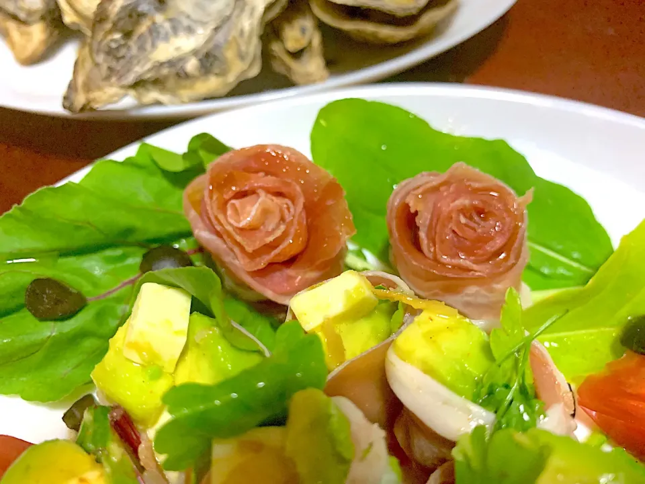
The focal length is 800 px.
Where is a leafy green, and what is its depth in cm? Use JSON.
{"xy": [432, 149], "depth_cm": 22.0}
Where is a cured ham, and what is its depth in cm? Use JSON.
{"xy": [271, 219], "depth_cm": 19.5}
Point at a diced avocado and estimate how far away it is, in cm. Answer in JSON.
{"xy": [446, 351], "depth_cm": 16.8}
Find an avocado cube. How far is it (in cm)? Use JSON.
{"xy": [132, 382], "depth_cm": 18.0}
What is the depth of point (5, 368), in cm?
20.0
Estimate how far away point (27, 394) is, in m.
0.199
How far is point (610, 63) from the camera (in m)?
0.259
